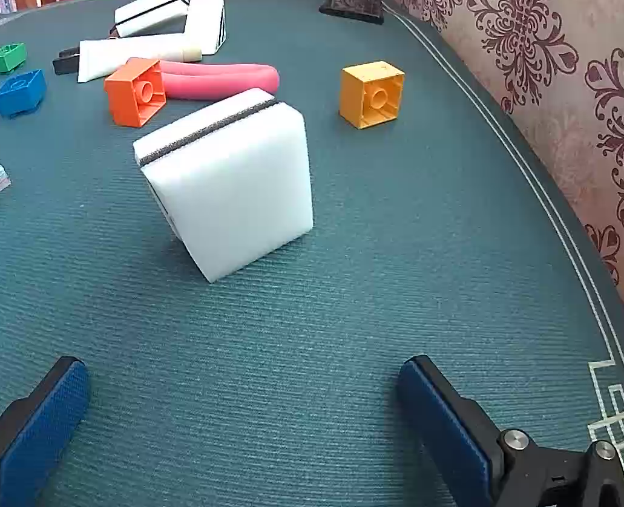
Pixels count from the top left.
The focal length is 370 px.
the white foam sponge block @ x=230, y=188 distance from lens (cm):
10.6
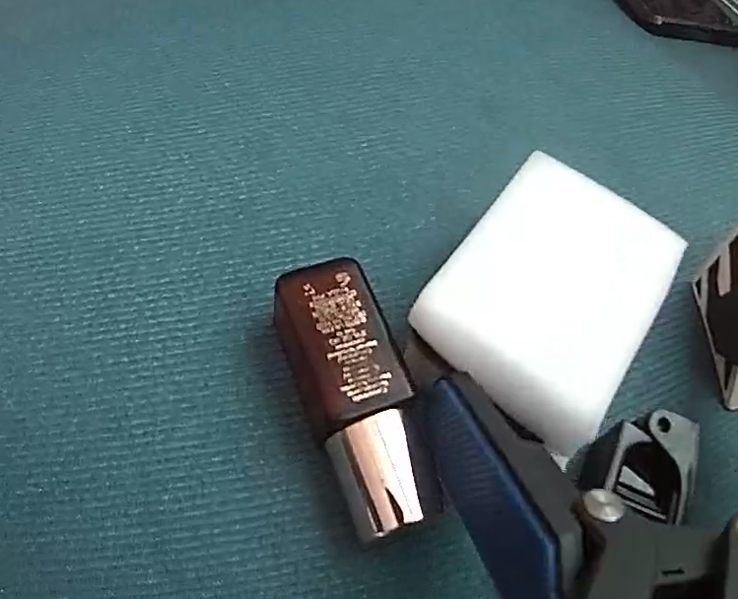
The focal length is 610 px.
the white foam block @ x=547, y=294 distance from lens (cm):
12.2
